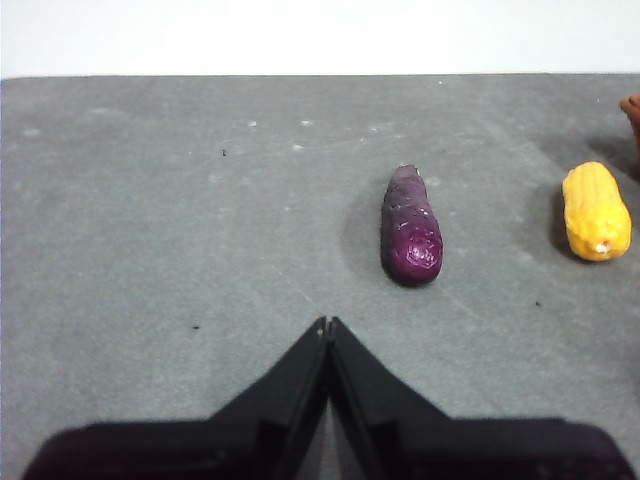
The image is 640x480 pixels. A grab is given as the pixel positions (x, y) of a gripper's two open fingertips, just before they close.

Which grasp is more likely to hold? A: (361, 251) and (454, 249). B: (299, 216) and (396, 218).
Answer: A

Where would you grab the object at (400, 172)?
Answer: [[353, 223], [453, 227]]

